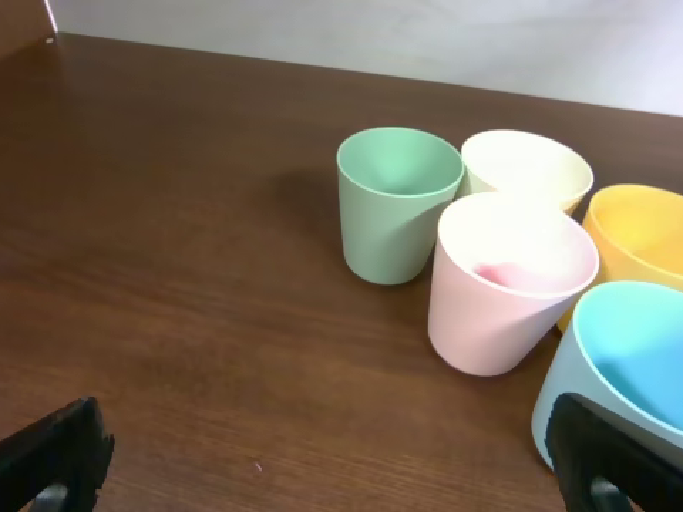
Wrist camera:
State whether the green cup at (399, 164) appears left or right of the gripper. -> Right.
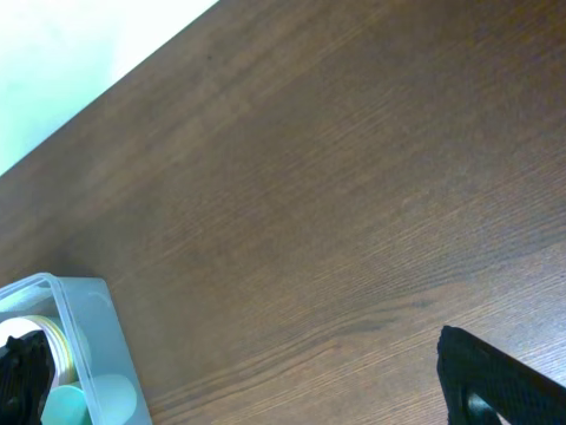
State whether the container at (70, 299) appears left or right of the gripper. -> Left.
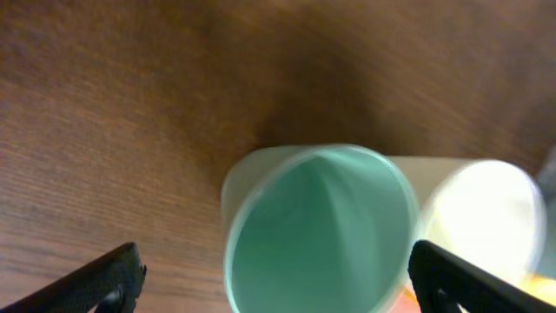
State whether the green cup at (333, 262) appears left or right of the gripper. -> Right.
